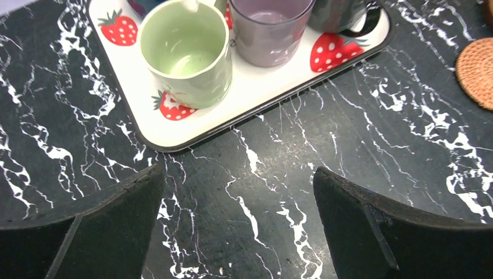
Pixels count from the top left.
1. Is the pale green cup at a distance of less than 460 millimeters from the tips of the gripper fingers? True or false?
True
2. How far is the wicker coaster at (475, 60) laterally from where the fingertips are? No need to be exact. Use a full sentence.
The left/right displacement of the wicker coaster at (475, 60) relative to the tool tip is 296 millimeters to the right.
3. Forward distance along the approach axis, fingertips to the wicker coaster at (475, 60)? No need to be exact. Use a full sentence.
Depth-wise, along the approach, the wicker coaster at (475, 60) lies in front of the fingers by 197 millimeters.
